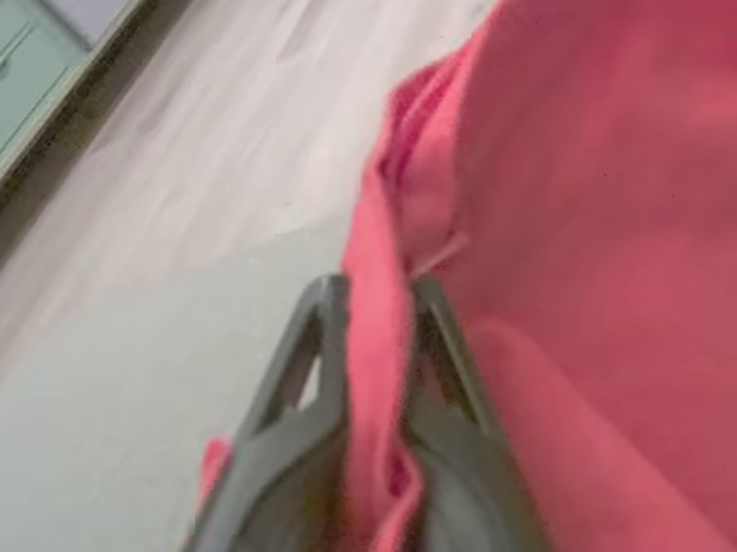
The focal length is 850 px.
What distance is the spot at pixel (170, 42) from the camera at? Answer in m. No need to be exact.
2.51 m.

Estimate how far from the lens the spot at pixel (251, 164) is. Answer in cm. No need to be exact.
154 cm.

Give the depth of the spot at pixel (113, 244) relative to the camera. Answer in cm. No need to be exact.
172 cm.

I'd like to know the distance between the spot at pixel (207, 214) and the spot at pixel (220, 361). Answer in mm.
1147 mm.

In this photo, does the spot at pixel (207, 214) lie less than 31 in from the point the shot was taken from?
No.

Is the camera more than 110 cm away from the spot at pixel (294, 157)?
Yes.

